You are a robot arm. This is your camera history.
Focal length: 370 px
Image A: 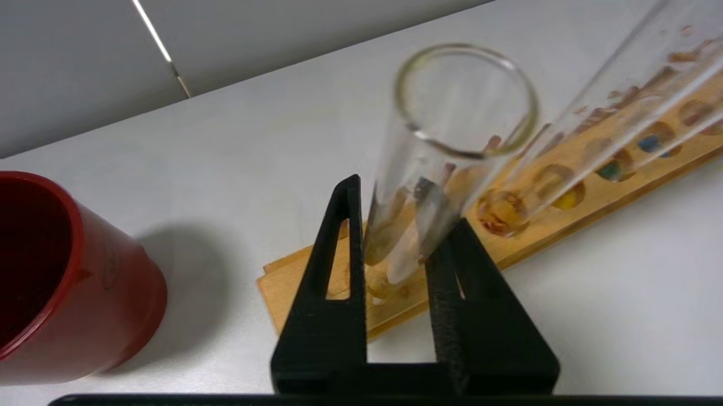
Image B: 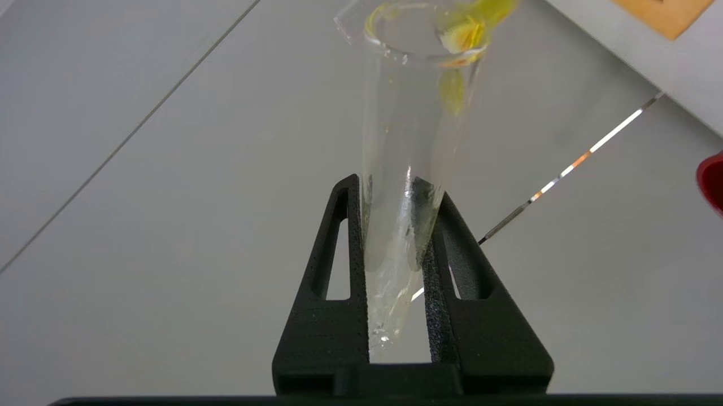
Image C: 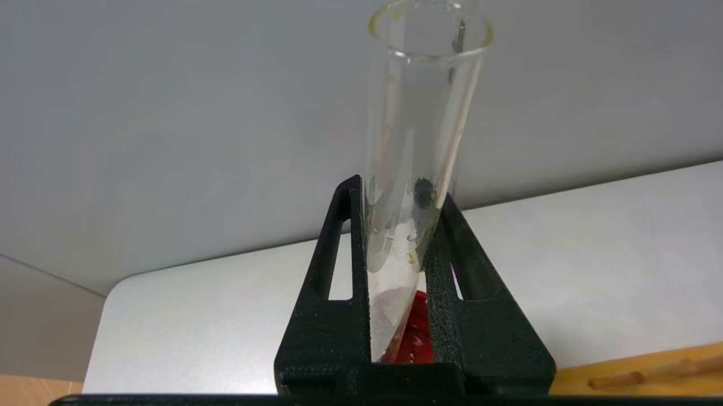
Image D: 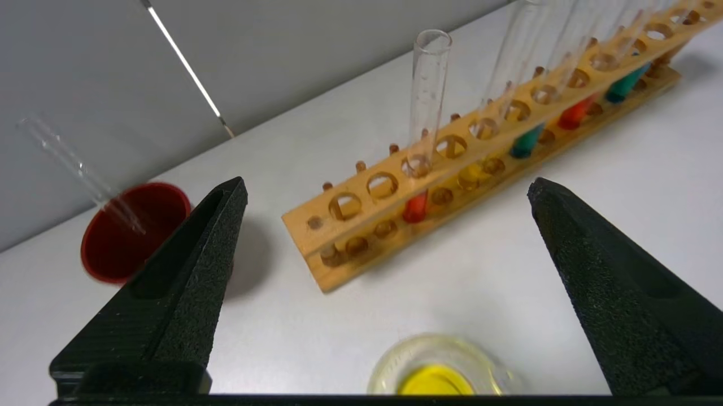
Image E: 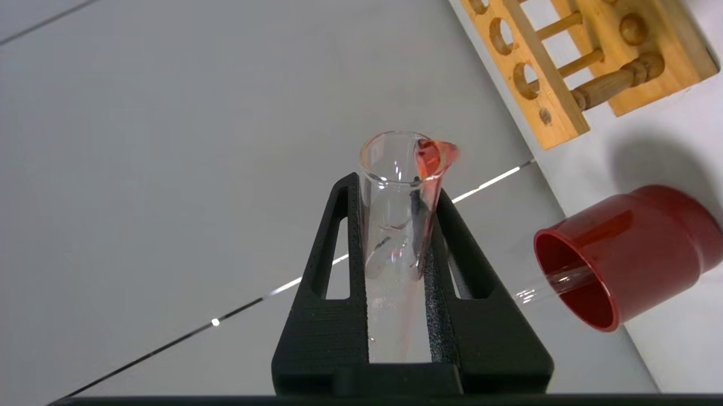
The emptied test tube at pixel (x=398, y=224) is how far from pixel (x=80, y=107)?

47.4 centimetres.

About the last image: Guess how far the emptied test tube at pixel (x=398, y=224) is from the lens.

10.4 centimetres.

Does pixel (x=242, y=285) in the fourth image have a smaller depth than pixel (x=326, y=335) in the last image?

No.

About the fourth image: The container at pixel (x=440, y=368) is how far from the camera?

26.2 centimetres.

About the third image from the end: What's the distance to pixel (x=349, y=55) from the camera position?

21.6 centimetres.

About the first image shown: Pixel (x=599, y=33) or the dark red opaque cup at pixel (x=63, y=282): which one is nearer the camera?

The dark red opaque cup at pixel (x=63, y=282).

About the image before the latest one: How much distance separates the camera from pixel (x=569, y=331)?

27.2 centimetres.

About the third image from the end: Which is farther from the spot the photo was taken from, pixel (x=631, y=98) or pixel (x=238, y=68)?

Pixel (x=631, y=98).

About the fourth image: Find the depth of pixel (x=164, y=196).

28.7 centimetres.

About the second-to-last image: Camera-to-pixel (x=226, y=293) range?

32.3 centimetres.

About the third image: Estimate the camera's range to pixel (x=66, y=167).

26.1 centimetres.

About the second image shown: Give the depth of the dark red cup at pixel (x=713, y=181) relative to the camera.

20.9 centimetres.

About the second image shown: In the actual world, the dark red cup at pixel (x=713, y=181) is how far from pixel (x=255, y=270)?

39.9 centimetres.

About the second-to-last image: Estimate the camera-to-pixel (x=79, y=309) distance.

33.9 centimetres.

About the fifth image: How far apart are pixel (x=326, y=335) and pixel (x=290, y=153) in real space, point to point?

36.3 centimetres.

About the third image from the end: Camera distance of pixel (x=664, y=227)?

33.2 centimetres.

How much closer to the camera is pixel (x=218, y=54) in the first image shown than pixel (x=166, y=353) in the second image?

17.4 centimetres.

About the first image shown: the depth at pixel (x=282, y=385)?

6.7 centimetres.

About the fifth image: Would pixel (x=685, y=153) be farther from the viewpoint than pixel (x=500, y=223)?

No.

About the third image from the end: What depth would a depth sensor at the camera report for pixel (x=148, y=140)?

25.2 centimetres.

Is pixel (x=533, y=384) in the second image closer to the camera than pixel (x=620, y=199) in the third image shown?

Yes.

